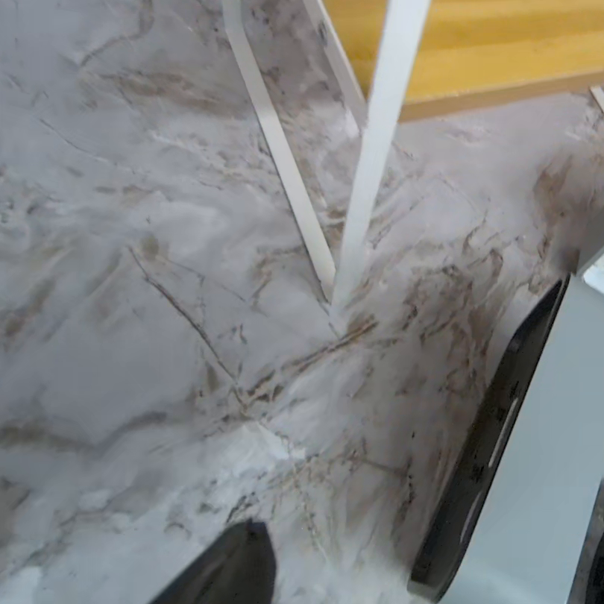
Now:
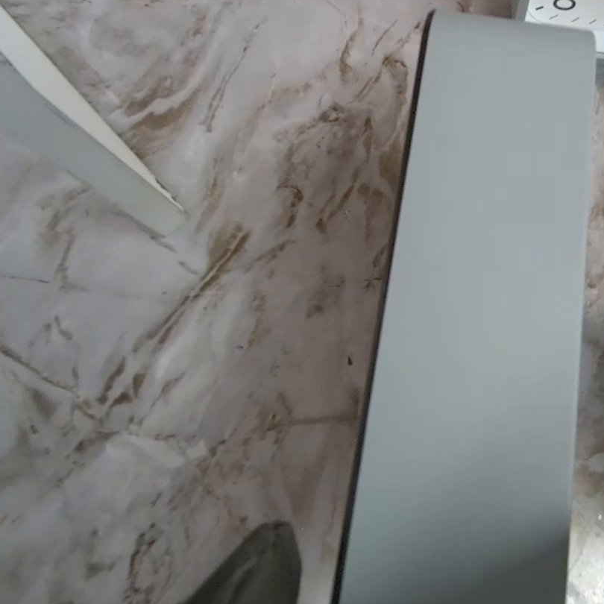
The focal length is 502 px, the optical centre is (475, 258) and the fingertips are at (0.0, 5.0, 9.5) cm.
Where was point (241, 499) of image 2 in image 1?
[315, 500]
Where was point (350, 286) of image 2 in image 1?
[428, 385]
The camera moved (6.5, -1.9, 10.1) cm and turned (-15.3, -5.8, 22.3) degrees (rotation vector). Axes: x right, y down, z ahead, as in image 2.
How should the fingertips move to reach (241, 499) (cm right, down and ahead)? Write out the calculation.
Same point in image 1: (315, 500)
Lens distortion: small
With the camera's turn undone = (315, 500) rotated by (15.3, 5.8, -22.3) degrees = (448, 378)
Parallax in x = 448 − 241 = 207 px
Pixels from centre = 448 − 475 = -27 px
Depth = (focal length × move right − pixels from centre × move ahead) ÷ parallax = (502 × 6.5 − (-27) × 10.1) ÷ 207 = (3263 − (-272.7)) ÷ 207 = 3535.7 ÷ 207 = 17.1 cm
Right of the camera ≈ -8.0 cm
Down from the camera ≈ 7.7 cm
From the fingertips = (right, down, depth) − fingertips = (-8.0, 7.7, 17.1) − (0.0, 5.0, 9.5) = (-8.0, 2.7, 7.6) cm
Between the fingers? no
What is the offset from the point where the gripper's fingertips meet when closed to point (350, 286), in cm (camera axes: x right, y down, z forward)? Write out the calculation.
Same point in image 1: (428, 385)
Lens distortion: small
With the camera's turn undone = (428, 385) rotated by (15.3, 5.8, -22.3) degrees = (503, 250)
Parallax in x = 503 − 350 = 153 px
Pixels from centre = 503 − 475 = 28 px
Depth = (focal length × move right − pixels from centre × move ahead) ÷ parallax = (502 × 6.5 − 28 × 10.1) ÷ 153 = (3263 − 282.8) ÷ 153 = 2980.2 ÷ 153 = 19.5 cm
Right of the camera = (x − centre x) × depth ÷ focal length = (350 − 475) × 19.5 ÷ 502 = -4.9 cm
Down from the camera = (y − centre y) × depth ÷ focal length = (286 − 258) × 19.5 ÷ 502 = 1.1 cm
From the fingertips = (right, down, depth) − fingertips = (-4.9, 1.1, 19.5) − (0.0, 5.0, 9.5) = (-4.9, -3.9, 10.0) cm
Between the fingers? no
